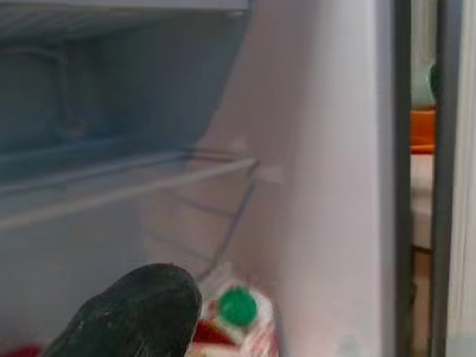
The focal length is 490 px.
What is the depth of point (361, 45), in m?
0.27
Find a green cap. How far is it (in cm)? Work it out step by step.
Location: (236, 303)
Edge pixels: (223, 293), (251, 322)
Apparent span = sqrt((251 - 223)**2 + (322 - 293)**2) = 40 px
Actual span ~ 3.1 cm
Depth = focal length * actual span / apparent span = 490 * 3.1 / 40 = 38.0 cm
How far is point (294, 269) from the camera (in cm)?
35.7
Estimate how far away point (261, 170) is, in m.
0.35
